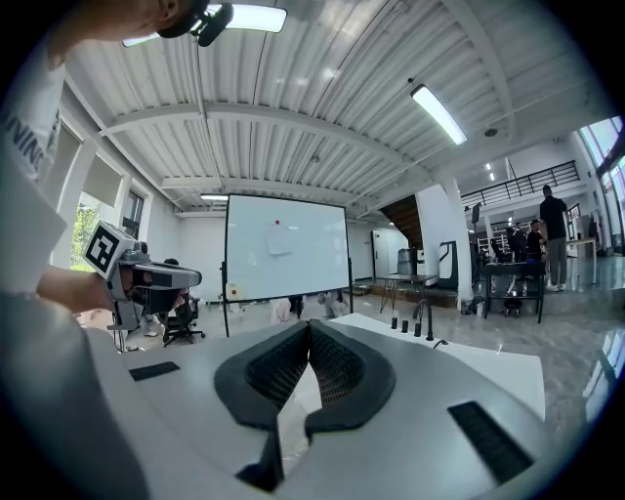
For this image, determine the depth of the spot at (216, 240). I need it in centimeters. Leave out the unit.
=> 369.9
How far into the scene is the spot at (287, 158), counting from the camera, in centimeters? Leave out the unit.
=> 238.0
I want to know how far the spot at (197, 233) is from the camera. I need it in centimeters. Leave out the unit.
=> 353.8
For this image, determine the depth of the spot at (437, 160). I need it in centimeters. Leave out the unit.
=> 218.1
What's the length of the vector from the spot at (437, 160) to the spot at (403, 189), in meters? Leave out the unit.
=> 1.135
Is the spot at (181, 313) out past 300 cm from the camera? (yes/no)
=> no
